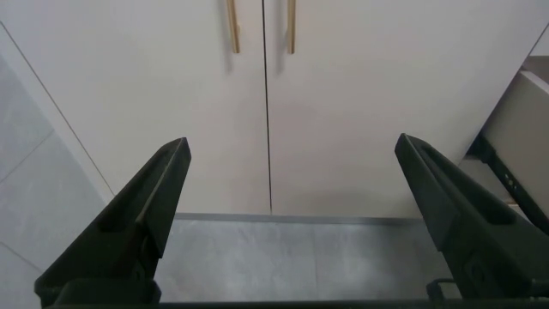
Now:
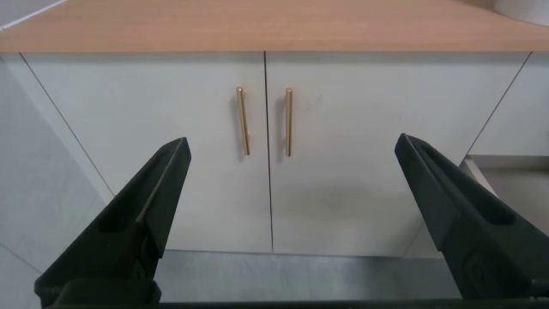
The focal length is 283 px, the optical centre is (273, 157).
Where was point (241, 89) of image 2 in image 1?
out of view
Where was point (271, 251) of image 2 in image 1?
[269, 213]
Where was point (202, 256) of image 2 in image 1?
[190, 224]
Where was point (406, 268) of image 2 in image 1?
[427, 236]
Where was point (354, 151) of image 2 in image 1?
[377, 51]
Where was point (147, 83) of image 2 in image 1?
out of view
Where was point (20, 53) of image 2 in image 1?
out of view
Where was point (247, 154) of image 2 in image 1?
[237, 52]
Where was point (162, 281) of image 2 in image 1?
hidden
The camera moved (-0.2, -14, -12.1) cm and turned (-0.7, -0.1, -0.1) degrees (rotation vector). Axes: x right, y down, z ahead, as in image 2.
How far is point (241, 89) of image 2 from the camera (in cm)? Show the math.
In image 1: out of view, so can't triangulate
Depth by eye ~ 42.0 cm
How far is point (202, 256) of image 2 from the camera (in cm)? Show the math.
In image 1: (190, 224)
Lens distortion: small
Without the rotation = (190, 224) rotated by (0.7, 0.1, 0.1) degrees = (191, 220)
Shift in y = 220 - 256 = -36 px
Pixels from centre = 220 - 157 = 63 px
Depth = (focal length * move down - pixels from centre * move ahead) / shift = (283 * (-14) - 63 * (-12.1)) / (-36) = (-3962 - (-762.3)) / (-36) = -3199.7 / (-36) = 88.9 cm
